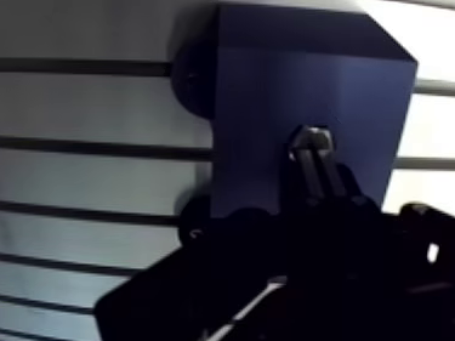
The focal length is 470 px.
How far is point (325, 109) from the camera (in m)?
0.17
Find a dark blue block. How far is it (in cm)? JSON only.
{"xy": [313, 67], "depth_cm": 16.2}
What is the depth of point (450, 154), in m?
0.26
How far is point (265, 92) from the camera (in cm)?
16.7
